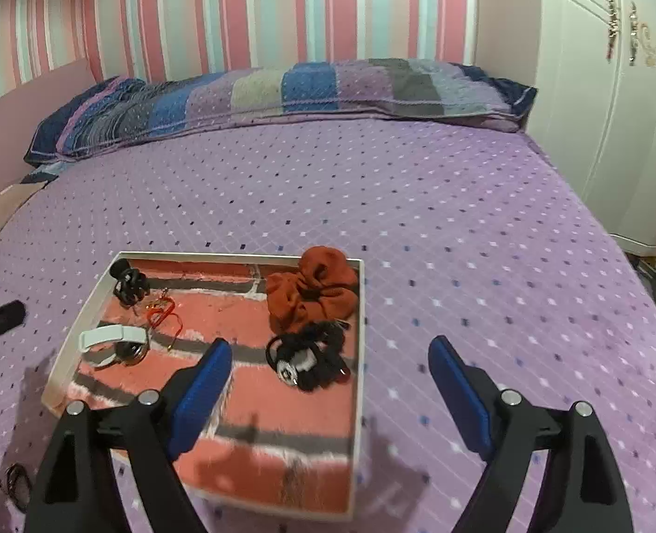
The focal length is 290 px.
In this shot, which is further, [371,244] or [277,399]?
[371,244]

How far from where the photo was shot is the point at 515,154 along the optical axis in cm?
59.9

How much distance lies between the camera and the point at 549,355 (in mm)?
225

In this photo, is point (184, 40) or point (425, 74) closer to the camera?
point (425, 74)

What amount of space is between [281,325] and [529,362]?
254mm

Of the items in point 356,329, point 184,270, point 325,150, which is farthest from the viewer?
point 325,150

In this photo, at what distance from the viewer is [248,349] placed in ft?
0.855

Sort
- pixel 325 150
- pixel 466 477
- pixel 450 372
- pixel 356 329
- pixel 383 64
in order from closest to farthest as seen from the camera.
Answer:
pixel 450 372 → pixel 466 477 → pixel 356 329 → pixel 325 150 → pixel 383 64

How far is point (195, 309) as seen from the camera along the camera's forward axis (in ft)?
0.968

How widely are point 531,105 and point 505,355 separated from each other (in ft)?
2.879

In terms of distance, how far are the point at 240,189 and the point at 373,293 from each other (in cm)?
31.2

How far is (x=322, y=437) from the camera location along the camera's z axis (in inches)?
7.88

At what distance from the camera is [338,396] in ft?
0.738

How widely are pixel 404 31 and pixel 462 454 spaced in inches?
59.49

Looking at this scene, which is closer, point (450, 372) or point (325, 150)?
point (450, 372)

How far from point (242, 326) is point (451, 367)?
23.1cm

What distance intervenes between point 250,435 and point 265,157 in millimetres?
540

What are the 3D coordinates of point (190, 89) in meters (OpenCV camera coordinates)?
(-0.494, -0.630, 0.793)

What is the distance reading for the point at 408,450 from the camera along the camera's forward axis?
188 mm

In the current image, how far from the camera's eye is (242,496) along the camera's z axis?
163 mm

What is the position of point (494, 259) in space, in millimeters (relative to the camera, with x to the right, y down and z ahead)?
(215, -8, 326)

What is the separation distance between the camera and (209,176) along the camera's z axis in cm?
53.4

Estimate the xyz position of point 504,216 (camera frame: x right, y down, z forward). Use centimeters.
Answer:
(28.6, -8.0, 39.8)
